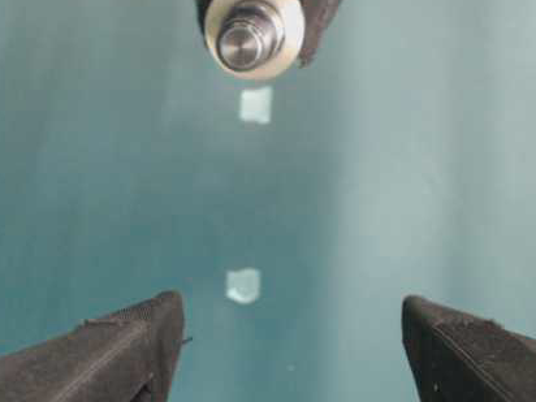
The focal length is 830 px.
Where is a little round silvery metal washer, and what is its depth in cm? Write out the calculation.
Location: (255, 24)
Endpoints: (206, 22), (304, 36)
Apparent size = √((304 - 206)² + (36 - 22)²) = 99 px
True size ≈ 2.2 cm
Depth = focal length · true size / apparent size = 830 · 2.2 / 99 = 18.4 cm
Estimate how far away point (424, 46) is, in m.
0.346
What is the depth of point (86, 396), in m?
0.102
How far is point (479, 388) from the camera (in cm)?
10.7
